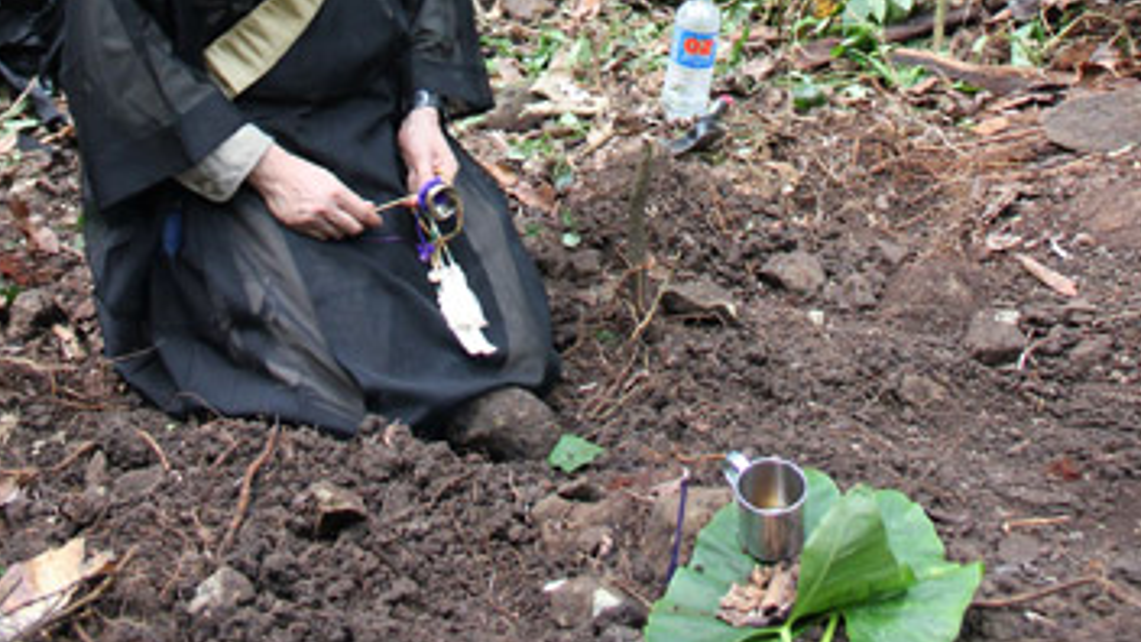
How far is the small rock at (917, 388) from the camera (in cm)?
293.2
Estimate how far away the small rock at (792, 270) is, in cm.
340.6
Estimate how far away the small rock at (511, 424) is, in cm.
277.9
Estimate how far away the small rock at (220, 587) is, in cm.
226.6
